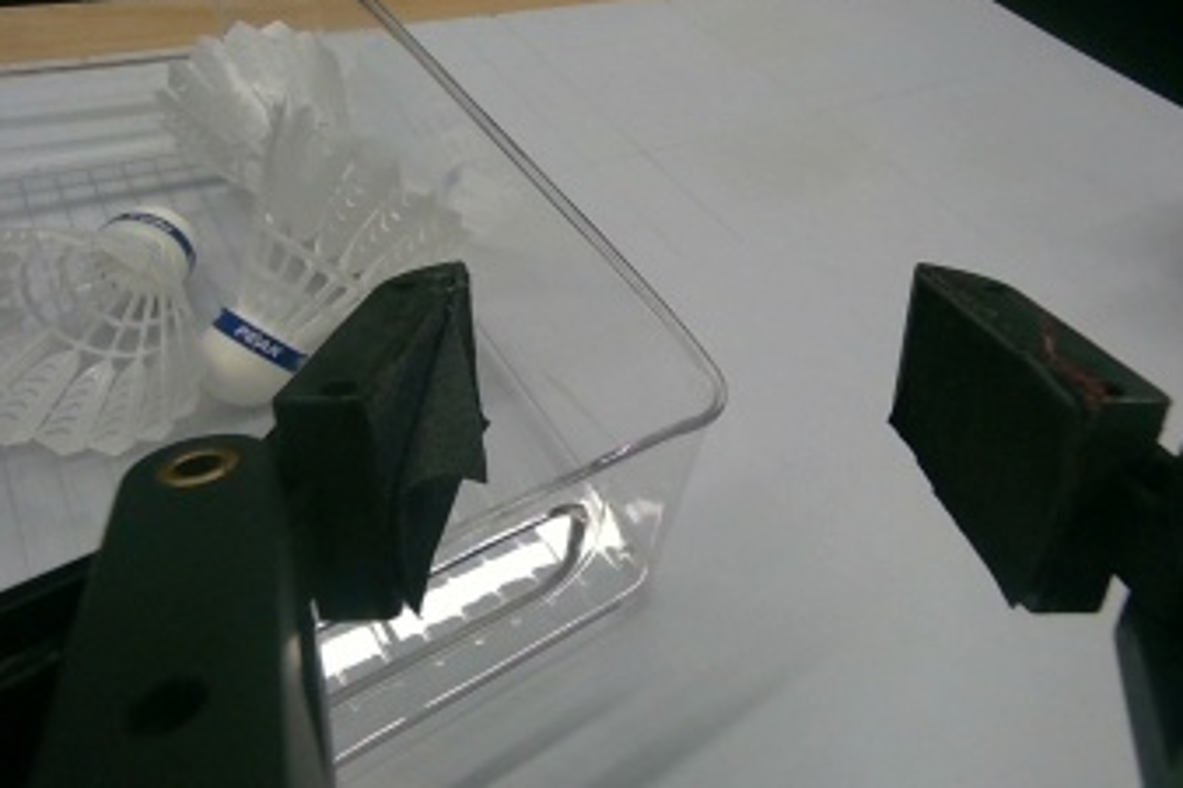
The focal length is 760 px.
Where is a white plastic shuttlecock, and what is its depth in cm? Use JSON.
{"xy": [250, 71], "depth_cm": 24.6}
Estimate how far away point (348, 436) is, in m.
0.075
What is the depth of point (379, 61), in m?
0.263
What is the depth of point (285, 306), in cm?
20.9
